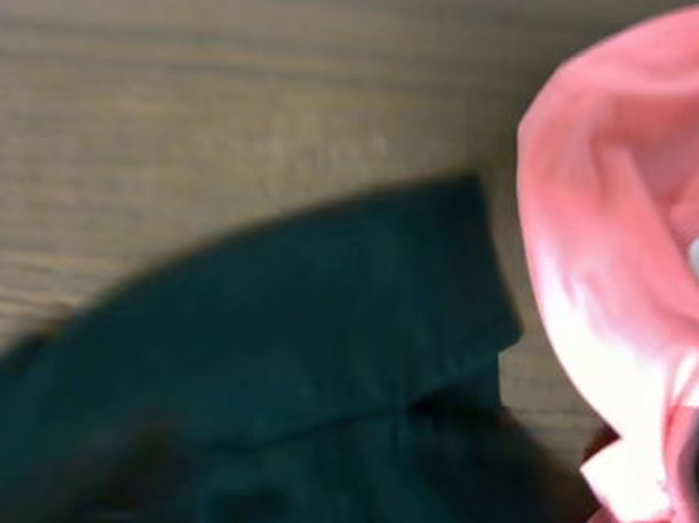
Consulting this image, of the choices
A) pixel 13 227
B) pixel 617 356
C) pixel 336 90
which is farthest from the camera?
pixel 13 227

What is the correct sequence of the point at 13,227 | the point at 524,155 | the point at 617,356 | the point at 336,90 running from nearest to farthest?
the point at 617,356 → the point at 524,155 → the point at 336,90 → the point at 13,227

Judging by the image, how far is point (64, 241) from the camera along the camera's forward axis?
0.228m

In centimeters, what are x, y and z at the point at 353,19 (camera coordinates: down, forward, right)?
(-8.4, 20.8, 0.2)

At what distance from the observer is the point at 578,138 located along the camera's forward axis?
17.3 cm

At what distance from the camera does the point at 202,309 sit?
21.2 centimetres

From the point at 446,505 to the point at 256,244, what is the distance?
105 millimetres

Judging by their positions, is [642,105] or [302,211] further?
[302,211]

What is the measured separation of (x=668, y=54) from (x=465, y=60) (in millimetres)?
64

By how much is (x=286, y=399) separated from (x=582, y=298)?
9.9cm

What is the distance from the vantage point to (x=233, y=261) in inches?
8.33

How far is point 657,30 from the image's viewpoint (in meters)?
0.171

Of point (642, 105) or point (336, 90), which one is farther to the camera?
point (336, 90)

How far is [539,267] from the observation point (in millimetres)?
180

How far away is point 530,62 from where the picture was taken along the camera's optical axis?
193 mm

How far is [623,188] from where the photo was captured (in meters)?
0.171

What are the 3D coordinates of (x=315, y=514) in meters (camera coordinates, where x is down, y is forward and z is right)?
(0.081, 0.200, -0.010)

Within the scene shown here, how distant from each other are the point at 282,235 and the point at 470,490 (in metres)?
0.103

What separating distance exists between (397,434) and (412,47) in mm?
129

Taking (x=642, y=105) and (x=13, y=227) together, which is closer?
(x=642, y=105)

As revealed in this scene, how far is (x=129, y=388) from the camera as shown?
0.710 ft

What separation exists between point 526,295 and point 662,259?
0.044 metres

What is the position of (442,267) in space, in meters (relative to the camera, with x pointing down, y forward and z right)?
(0.002, 0.196, 0.031)
